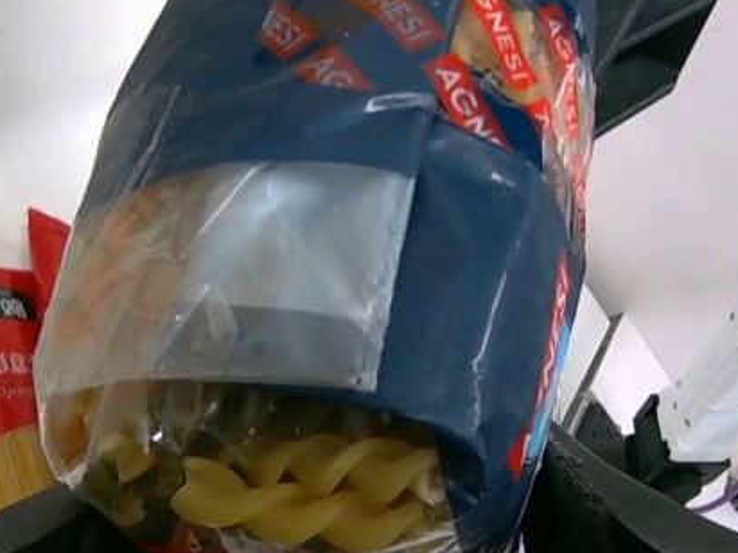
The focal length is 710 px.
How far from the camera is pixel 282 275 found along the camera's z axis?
8.0cm

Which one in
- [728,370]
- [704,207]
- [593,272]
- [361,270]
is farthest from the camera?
[593,272]

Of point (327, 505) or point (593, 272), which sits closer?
point (327, 505)

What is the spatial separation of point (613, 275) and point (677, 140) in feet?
0.617

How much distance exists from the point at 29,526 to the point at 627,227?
2.848ft

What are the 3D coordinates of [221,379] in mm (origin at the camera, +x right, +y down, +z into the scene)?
(-16, 11, 78)

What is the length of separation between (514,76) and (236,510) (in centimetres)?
6.5

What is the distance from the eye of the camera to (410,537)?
0.272 feet

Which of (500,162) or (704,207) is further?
(704,207)

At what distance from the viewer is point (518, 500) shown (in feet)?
0.314

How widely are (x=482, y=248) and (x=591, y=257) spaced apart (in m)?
0.868

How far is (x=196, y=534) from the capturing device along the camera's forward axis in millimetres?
85

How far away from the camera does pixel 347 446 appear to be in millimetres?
80

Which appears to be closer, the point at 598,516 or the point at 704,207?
the point at 598,516

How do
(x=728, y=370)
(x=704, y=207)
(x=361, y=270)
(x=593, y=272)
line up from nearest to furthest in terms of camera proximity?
1. (x=361, y=270)
2. (x=728, y=370)
3. (x=704, y=207)
4. (x=593, y=272)

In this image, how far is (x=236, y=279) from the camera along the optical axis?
8.0 centimetres

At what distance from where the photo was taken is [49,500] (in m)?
0.092

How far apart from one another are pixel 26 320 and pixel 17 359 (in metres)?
0.028

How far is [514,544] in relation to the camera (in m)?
0.110

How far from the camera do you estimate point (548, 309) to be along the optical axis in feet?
0.302

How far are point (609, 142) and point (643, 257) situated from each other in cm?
15.1

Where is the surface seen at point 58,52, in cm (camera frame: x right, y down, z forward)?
(-21.7, -15.6, 51.2)

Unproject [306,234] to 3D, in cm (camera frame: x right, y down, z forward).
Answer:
(-0.7, -0.5, 8.1)
